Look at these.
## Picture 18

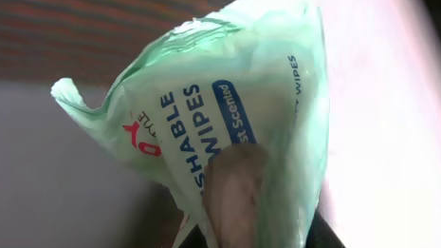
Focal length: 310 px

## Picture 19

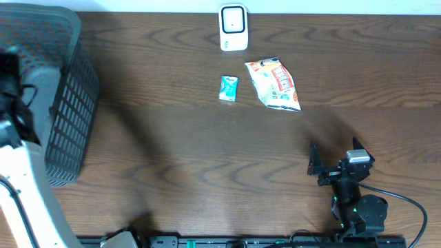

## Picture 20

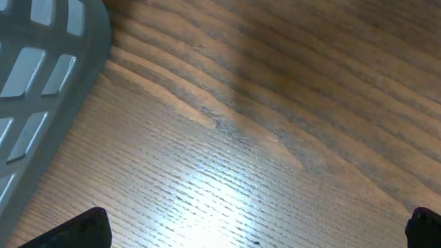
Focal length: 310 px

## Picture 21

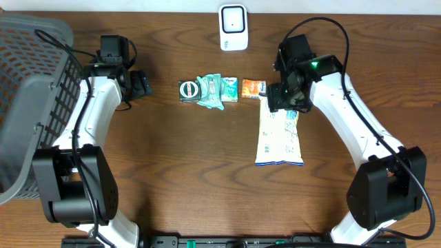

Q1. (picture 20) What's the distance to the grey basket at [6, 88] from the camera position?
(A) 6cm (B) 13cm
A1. B

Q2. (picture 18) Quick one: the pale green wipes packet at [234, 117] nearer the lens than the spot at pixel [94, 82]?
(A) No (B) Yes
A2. B

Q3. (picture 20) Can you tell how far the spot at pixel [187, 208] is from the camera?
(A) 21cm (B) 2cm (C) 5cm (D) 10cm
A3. A

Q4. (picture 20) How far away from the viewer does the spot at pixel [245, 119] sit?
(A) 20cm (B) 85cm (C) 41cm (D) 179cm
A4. A

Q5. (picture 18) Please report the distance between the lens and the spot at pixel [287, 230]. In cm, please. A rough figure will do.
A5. 7cm

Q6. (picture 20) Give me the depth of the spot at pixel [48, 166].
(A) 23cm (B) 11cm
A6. A

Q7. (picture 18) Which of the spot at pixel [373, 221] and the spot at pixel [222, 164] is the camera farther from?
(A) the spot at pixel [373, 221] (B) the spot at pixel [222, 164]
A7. A

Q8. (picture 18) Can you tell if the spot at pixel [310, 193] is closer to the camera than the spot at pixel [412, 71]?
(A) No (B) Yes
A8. B

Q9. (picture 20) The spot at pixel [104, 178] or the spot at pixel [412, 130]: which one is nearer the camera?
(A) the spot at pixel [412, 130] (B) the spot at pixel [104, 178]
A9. A

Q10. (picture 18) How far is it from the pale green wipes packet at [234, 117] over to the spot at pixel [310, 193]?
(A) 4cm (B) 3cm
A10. B

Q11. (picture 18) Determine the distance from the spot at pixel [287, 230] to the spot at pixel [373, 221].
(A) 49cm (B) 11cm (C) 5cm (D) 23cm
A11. A

